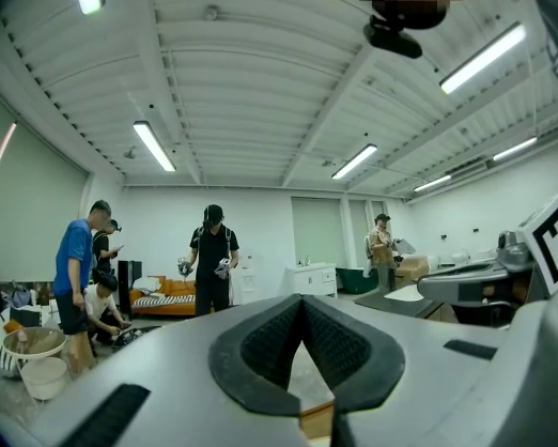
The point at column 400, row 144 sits 2.29 m from the camera.
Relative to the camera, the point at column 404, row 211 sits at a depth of 4.77 m.
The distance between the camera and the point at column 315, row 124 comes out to 1.92 m.
